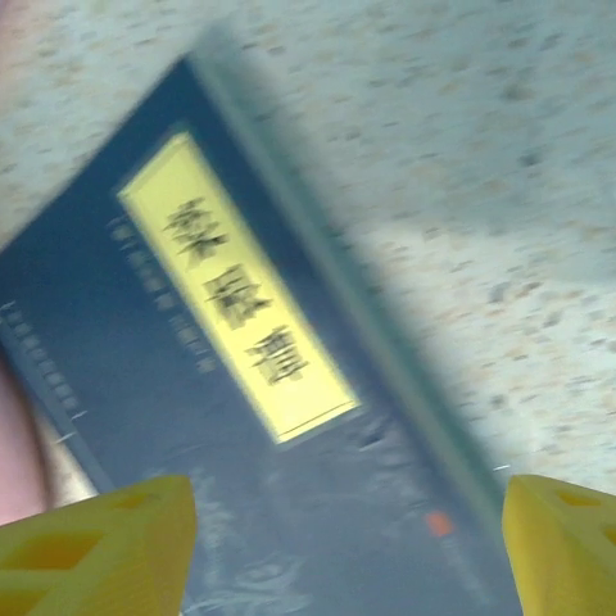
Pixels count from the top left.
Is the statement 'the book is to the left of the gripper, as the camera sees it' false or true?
True.
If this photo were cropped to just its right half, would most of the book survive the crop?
No.
